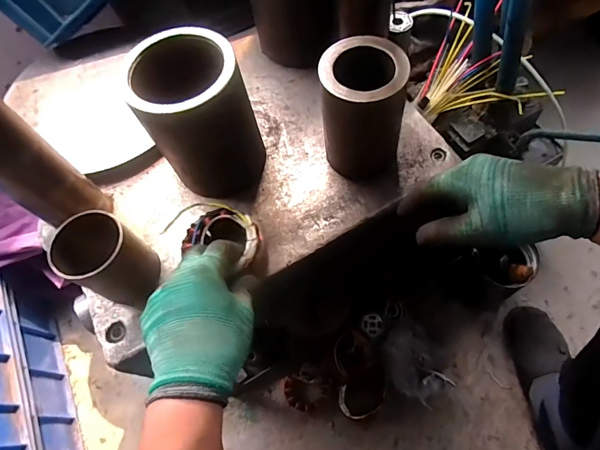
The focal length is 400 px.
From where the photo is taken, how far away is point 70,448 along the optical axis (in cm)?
78.1

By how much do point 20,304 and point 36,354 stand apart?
105 millimetres

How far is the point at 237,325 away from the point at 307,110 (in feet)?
1.035

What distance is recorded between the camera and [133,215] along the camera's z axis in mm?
501

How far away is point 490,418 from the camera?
722 millimetres

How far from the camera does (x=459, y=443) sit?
712 mm

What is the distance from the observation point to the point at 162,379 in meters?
0.318

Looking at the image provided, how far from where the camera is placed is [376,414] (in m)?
0.739

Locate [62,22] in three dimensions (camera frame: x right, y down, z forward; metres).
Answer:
(-0.325, -0.278, 0.571)

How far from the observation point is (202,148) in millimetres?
433

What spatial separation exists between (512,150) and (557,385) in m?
0.397

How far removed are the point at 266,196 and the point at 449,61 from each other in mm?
359

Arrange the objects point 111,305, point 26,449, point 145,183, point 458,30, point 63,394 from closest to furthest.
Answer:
point 111,305 → point 145,183 → point 458,30 → point 26,449 → point 63,394

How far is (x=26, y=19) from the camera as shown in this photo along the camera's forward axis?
56.6cm

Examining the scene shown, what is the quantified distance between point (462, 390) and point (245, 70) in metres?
0.695

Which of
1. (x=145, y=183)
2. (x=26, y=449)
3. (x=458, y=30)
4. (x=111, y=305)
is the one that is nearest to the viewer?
(x=111, y=305)

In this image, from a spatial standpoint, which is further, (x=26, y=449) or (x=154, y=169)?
(x=26, y=449)

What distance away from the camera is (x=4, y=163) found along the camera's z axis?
375mm

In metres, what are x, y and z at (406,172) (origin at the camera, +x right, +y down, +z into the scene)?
(0.131, -0.065, 0.480)

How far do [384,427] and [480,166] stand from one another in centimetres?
59.2

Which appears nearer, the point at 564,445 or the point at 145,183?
the point at 145,183

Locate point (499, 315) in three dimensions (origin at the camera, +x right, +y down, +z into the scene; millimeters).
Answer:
(416, 189, 801)

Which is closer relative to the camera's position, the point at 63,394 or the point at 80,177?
the point at 80,177
